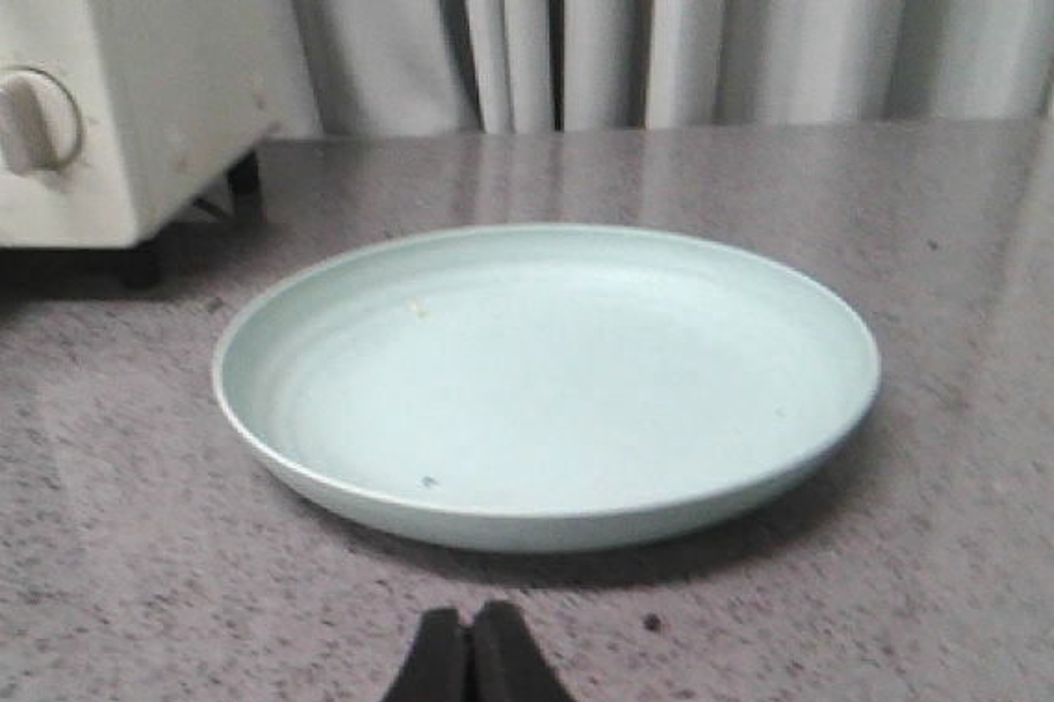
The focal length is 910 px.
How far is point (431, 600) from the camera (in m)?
0.221
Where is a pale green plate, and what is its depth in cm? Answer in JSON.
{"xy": [494, 389], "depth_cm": 30.3}
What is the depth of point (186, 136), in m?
0.399
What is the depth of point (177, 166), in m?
0.392
